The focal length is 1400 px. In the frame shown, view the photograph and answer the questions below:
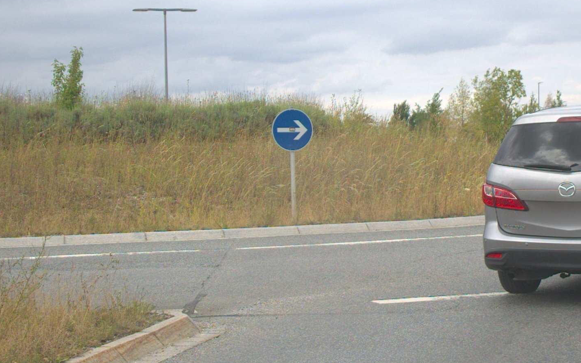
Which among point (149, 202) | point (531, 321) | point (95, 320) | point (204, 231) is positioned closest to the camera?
point (95, 320)

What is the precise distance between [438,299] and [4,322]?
4.19m

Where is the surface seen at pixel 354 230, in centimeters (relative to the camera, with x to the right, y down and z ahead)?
(85, 65, 1852)

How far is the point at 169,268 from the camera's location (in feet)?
47.8

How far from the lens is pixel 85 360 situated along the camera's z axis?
8529mm

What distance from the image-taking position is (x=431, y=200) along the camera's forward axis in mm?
20127

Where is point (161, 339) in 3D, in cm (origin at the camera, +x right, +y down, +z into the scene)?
(-86, 104, 937)

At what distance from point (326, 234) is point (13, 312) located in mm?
9602

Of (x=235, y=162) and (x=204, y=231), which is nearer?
(x=204, y=231)

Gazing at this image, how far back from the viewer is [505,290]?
11491mm

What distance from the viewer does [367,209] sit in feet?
64.3

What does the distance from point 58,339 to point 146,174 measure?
13.2 m

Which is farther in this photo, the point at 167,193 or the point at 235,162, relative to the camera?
the point at 235,162

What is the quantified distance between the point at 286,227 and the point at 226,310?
7.19 meters

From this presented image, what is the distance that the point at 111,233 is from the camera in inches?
709

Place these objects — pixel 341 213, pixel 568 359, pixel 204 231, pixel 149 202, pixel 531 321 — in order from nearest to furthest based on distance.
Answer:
pixel 568 359
pixel 531 321
pixel 204 231
pixel 341 213
pixel 149 202

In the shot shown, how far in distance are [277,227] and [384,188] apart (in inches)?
129

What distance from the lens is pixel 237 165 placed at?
73.8 feet

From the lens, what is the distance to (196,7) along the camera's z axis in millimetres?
56027

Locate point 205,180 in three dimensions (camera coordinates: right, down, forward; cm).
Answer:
(-130, -2, 2144)

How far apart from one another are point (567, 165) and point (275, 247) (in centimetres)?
630

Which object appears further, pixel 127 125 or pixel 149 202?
pixel 127 125

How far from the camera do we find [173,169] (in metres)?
22.2
